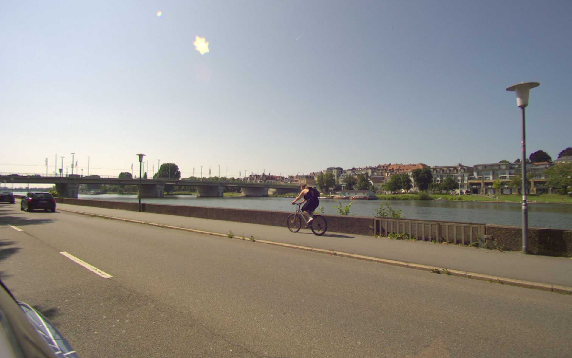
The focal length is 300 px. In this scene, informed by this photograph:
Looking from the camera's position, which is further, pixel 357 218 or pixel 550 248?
pixel 357 218

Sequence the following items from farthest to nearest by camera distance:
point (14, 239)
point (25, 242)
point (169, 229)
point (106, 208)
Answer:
point (106, 208), point (169, 229), point (14, 239), point (25, 242)

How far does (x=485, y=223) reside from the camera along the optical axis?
7748mm

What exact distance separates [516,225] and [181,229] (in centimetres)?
1085

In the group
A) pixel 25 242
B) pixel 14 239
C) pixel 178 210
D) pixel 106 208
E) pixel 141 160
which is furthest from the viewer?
pixel 106 208

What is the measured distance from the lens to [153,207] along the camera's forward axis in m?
19.5

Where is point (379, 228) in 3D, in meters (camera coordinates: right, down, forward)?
(3.17, 1.57, 9.60)

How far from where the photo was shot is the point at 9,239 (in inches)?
364

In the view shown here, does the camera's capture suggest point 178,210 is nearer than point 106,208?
Yes

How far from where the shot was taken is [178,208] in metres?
18.2

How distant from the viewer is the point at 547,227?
6847 mm

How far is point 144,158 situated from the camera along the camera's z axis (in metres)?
21.2

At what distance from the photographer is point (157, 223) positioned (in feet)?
48.5

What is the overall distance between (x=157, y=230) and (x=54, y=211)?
13.7 meters

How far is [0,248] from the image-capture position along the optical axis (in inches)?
301

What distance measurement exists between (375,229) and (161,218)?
43.1 ft

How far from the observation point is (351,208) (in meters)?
11.3

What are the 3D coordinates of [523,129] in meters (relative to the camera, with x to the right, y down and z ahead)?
(5.74, -1.11, 7.04)

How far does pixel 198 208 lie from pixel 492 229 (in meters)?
13.3

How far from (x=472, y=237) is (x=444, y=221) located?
0.76 m

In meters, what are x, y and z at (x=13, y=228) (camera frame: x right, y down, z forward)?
(-11.42, 2.08, 12.66)

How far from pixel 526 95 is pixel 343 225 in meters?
5.99

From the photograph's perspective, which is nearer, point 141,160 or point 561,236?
point 561,236
